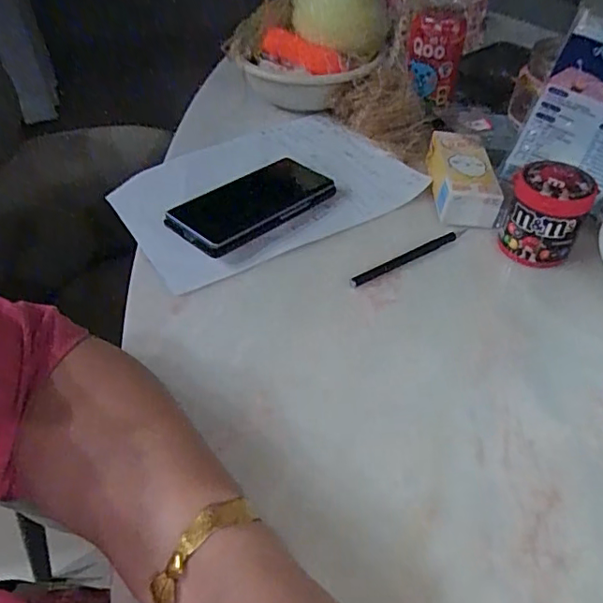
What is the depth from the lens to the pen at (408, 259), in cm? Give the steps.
Opposite edges: (350, 284), (457, 233)
Physical span across the view ≈ 10.8 cm
Span in the image = √((457 - 350)² + (284 - 233)²) = 119 px
Focal length ≈ 540 px
Distance = focal length · physical span / span in the image = 540 · 10.8 / 119 = 49.0 cm
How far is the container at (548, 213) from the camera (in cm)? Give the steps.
Opposite edges: (563, 162), (529, 266)
Physical span across the view ≈ 9.8 cm
Span in the image = √((563 - 529)² + (266 - 162)²) = 109 px
Distance = focal length · physical span / span in the image = 540 · 9.8 / 109 = 48.6 cm
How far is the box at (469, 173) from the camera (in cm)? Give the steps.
Opposite edges: (454, 132), (475, 227)
Physical span across the view ≈ 9.8 cm
Span in the image = √((475 - 454)² + (227 - 132)²) = 97 px
Distance = focal length · physical span / span in the image = 540 · 9.8 / 97 = 54.6 cm
